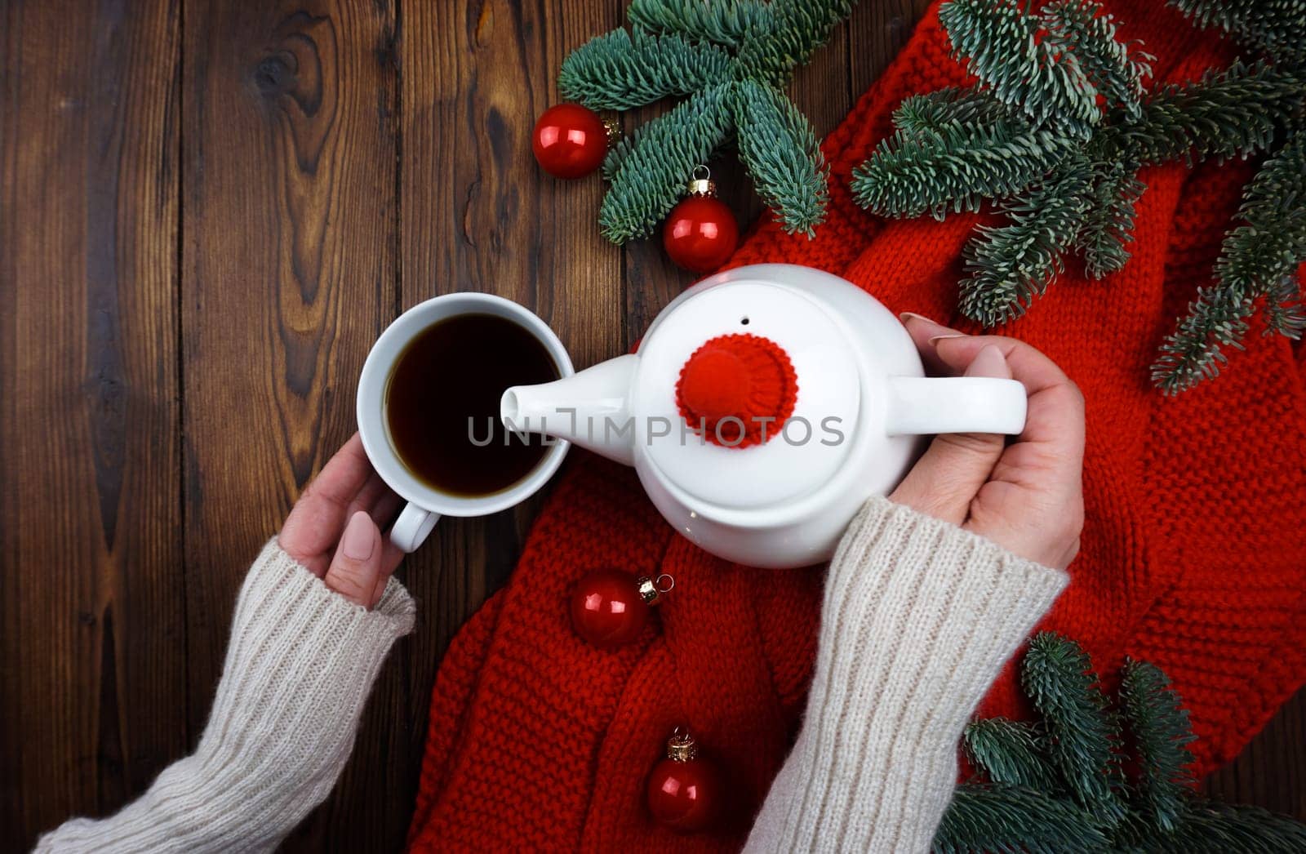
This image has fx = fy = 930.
The distance separating the teapot lid at (746, 394) and the red christmas bauble at (683, 788) is roughly 22.3 cm.
Out of point (692, 469) and the white cup at (379, 422), the one further from the camera is the white cup at (379, 422).
Looking at the red christmas bauble at (683, 788) and the teapot lid at (746, 394), the one further back is the red christmas bauble.
